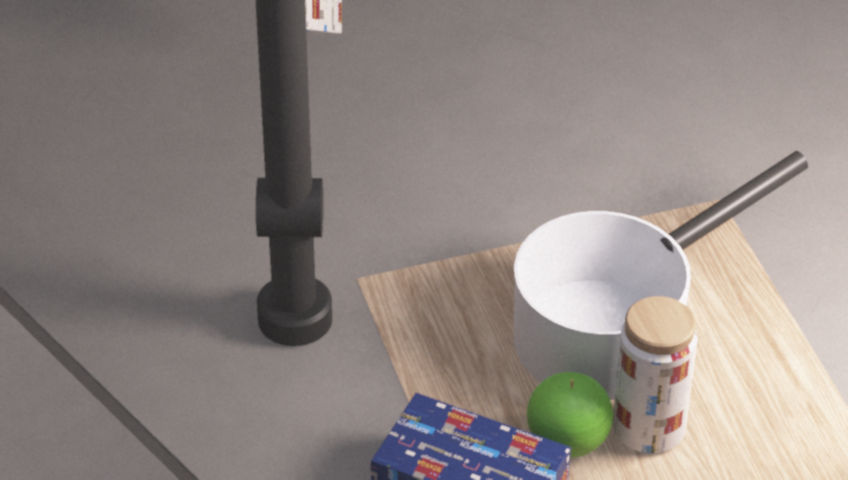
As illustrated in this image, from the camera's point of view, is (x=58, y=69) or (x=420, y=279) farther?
(x=58, y=69)

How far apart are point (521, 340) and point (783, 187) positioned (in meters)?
0.389

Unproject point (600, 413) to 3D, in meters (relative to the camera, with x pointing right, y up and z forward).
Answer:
(0.164, -0.161, 2.132)

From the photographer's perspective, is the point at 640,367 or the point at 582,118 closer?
the point at 640,367

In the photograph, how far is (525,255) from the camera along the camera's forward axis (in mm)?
2258

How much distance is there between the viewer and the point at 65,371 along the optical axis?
3.525m

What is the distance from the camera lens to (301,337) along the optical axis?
2.265 m

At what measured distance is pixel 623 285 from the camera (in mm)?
2336

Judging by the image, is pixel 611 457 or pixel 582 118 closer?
pixel 611 457

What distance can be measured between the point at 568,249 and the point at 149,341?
428mm

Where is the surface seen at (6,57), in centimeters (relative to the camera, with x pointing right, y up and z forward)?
(-47.3, 20.7, 260.4)

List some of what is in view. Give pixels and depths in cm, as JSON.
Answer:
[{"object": "jar", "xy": [654, 374], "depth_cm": 209.6}]

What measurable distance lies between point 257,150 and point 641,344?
0.589m

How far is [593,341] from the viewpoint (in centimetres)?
216.8

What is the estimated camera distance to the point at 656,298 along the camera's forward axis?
6.944ft

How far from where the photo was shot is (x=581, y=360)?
7.185ft

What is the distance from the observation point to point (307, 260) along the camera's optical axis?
222.2cm

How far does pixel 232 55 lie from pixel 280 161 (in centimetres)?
50.8
